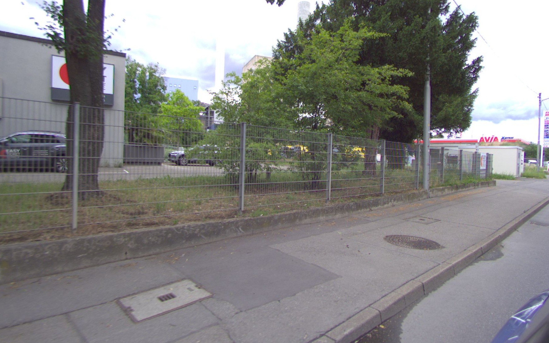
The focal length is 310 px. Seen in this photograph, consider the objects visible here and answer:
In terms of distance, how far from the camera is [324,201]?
717 centimetres

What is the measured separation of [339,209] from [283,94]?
3832mm

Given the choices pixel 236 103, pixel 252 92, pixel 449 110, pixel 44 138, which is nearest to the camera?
pixel 44 138

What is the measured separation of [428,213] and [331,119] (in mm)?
3454

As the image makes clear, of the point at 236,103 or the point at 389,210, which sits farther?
the point at 236,103

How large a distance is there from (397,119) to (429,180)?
9180mm

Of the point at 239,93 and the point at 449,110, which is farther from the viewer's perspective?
the point at 449,110

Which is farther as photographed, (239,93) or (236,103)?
(236,103)

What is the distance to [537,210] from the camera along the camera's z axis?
9.52 metres

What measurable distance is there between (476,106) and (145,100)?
53712mm

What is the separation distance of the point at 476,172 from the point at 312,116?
37.5ft

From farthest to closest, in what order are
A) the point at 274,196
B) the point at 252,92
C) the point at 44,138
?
the point at 252,92 > the point at 274,196 > the point at 44,138

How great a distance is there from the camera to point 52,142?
3.56 metres

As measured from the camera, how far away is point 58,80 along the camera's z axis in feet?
45.5

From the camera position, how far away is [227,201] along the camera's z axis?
245 inches

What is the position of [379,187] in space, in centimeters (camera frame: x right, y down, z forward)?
(320, 45, 966)

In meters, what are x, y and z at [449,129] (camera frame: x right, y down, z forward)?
(11.17, -2.58, 20.20)

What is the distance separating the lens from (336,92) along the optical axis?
834 centimetres

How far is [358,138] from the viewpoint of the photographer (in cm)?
906

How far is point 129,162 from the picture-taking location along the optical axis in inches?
658

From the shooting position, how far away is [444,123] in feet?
60.3

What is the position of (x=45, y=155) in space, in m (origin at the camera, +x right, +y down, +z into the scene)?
(-2.62, -0.17, 3.55)

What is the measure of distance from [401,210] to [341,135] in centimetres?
245
